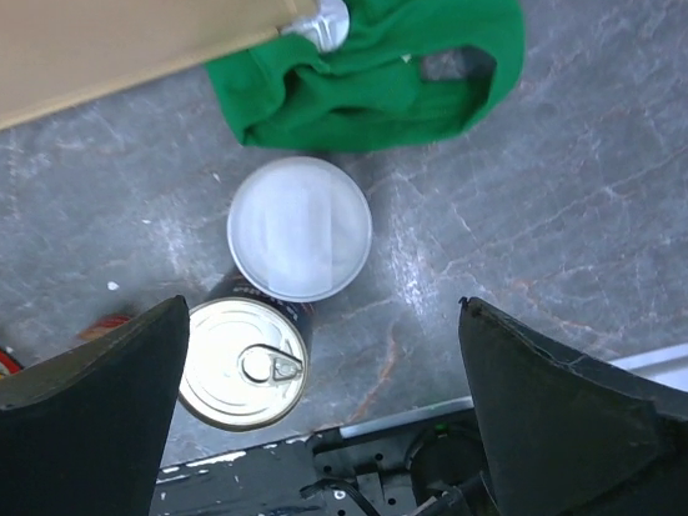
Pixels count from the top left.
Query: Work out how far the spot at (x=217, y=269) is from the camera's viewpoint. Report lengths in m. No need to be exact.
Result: 0.35 meters
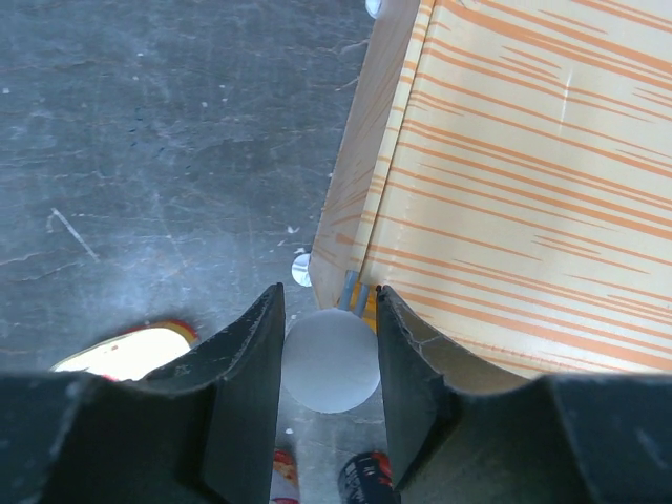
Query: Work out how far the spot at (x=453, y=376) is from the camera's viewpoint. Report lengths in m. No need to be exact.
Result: 0.07 meters
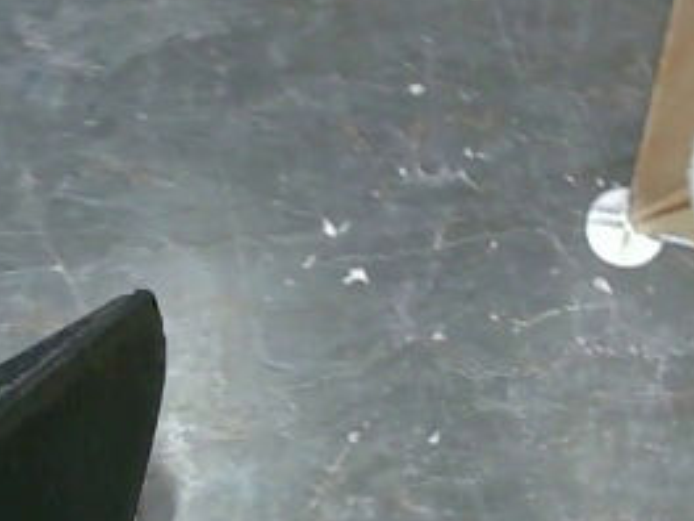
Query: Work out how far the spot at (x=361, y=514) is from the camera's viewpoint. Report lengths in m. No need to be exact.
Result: 0.47 meters
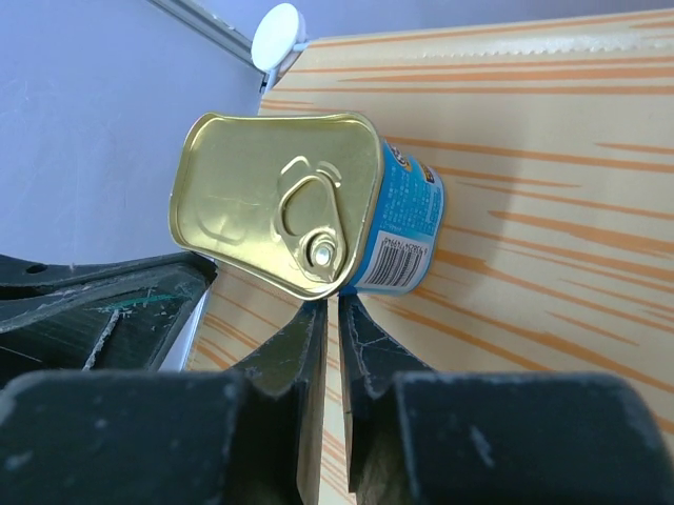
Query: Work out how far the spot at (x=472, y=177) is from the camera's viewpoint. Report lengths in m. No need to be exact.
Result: 0.14 meters
